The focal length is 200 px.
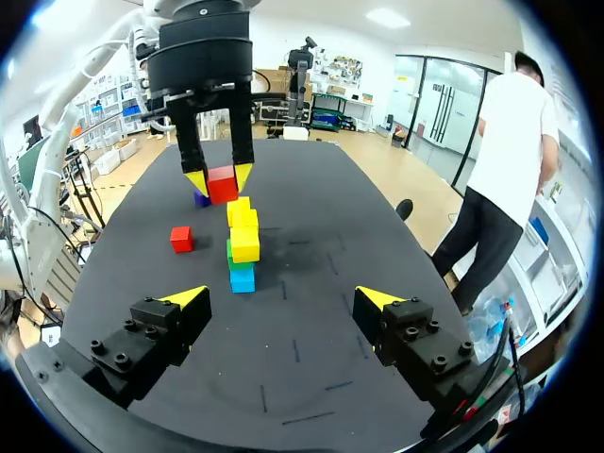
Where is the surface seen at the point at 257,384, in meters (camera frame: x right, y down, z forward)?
(-0.035, 0.181, 0.162)

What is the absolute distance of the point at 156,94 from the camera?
0.079 meters

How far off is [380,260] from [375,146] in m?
3.621

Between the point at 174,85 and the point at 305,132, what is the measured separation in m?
2.626

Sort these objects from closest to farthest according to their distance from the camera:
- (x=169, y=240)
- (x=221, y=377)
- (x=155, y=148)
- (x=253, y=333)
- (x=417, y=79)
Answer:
1. (x=221, y=377)
2. (x=253, y=333)
3. (x=169, y=240)
4. (x=155, y=148)
5. (x=417, y=79)

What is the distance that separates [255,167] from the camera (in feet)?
1.747

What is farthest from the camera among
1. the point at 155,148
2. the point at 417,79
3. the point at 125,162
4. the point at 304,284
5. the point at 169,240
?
the point at 417,79

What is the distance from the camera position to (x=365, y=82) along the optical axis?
3.703 m

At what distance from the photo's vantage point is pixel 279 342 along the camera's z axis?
0.206 metres

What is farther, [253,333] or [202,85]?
[253,333]

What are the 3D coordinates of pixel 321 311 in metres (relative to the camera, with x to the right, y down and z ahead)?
(0.042, 0.122, 0.242)

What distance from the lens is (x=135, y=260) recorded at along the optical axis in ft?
0.848

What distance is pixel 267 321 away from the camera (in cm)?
22.6

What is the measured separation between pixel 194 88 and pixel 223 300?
24.1cm

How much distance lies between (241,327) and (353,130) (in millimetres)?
4681

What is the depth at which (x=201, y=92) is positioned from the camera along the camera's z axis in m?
0.128

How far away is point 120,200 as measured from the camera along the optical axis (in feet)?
5.004

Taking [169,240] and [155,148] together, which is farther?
[155,148]

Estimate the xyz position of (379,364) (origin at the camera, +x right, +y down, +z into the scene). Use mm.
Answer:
(113, 182, 182)

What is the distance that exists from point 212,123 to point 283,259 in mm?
2869

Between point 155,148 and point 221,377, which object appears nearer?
point 221,377

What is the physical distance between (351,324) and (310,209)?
0.804ft

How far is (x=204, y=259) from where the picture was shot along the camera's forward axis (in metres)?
0.288
